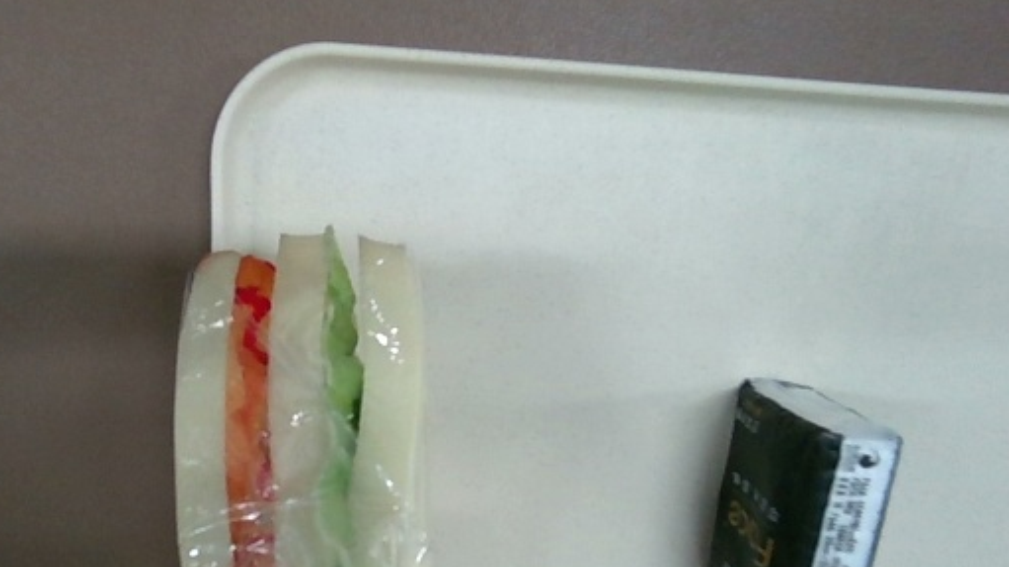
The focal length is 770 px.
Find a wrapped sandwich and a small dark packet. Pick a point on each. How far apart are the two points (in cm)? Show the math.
Wrapped sandwich: at (301, 504), depth ≈ 13.1 cm
Small dark packet: at (798, 520), depth ≈ 21.7 cm
Difference across the image ≈ 12.9 cm
Depth difference = 21.7 - 13.1 = 8.6 cm
Total distance = √(difference across the image² + depth difference²) = √(12.9² + 8.6²) = 15.5 cm
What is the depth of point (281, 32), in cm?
22.4
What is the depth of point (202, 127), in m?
0.230
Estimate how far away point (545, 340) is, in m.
0.250
